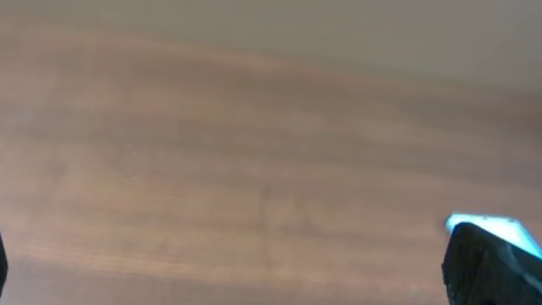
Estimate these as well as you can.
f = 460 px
Q1. Relative to my fingertips, how far to the side is the phone?
1) right: 25.0cm
2) left: 25.0cm
A1. 1

Q2. Along the direction of approach, how far does the phone lie ahead of the tips?
1) 23.0cm
2) 5.2cm
3) 2.4cm
4) 10.9cm
A2. 1

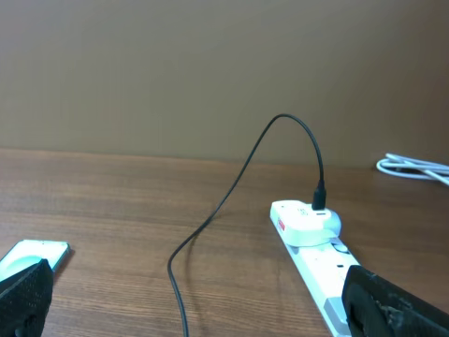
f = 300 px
Q3. Relative to my fingertips, how far to the side is the phone?
1) right: 20.5cm
2) left: 20.5cm
A3. 2

Q4. Along the direction of approach, how far does the phone lie ahead of the tips?
1) 21.5cm
2) 31.3cm
A4. 1

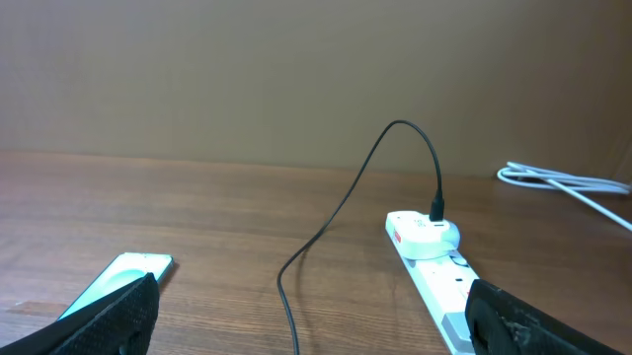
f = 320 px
Q5. Relative to my fingertips, how far to the side is the phone?
1) right: 20.8cm
2) left: 20.8cm
A5. 2

Q6. Along the direction of approach, how far does the phone lie ahead of the tips?
1) 21.2cm
2) 39.9cm
A6. 1

